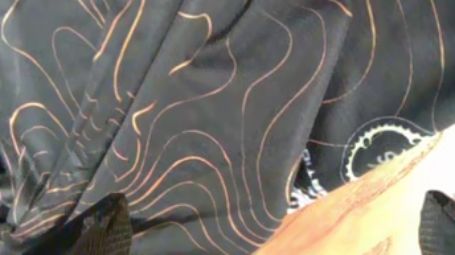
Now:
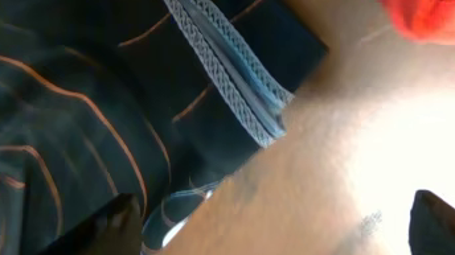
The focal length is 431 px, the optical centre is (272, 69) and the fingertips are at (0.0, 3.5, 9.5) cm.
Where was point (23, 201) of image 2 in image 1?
[345, 32]
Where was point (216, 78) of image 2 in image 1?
out of view
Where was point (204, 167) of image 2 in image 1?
out of view
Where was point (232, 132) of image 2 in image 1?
out of view
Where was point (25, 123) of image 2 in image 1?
out of view
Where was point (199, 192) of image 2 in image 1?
out of view
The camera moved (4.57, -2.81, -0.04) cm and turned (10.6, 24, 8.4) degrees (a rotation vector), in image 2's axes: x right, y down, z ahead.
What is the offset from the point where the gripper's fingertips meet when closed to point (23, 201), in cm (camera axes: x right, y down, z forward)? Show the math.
Match in image 1: (345, 32)
Lens distortion: small
With the camera's turn undone = (345, 32) rotated by (-10.6, -24, -8.4) degrees = (161, 116)
Parallax in x = 161 - 23 = 138 px
Pixels from centre = 161 - 272 = -111 px
Depth = (focal length × move right - pixels from centre × move ahead) / parallax = (431 × 4.57 - (-111) × (-0.04)) / 138 = (1969.67 - 4.44) / 138 = 1965.23 / 138 = 14.2 cm
Right of the camera = (x - centre x) × depth / focal length = (23 - 272) × 14.2 / 431 = -8.2 cm
Down from the camera = (y - centre y) × depth / focal length = (201 - 69) × 14.2 / 431 = 4.3 cm
From the fingertips = (right, down, depth) - fingertips = (-8.2, 4.3, 14.2) - (0.0, 3.5, 9.5) = (-8.2, 0.8, 4.7) cm
Between the fingers? no
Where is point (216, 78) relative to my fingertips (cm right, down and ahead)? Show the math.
Match in image 1: out of view, so can't triangulate
Depth by eye ≈ 11.8 cm
Right of the camera = (x - centre x) × depth / focal length = (216 - 272) × 11.8 / 431 = -1.5 cm
Down from the camera = (y - centre y) × depth / focal length = (78 - 69) × 11.8 / 431 = 0.2 cm
From the fingertips = (right, down, depth) - fingertips = (-1.5, 0.2, 11.8) - (0.0, 3.5, 9.5) = (-1.5, -3.3, 2.3) cm
Between the fingers? no
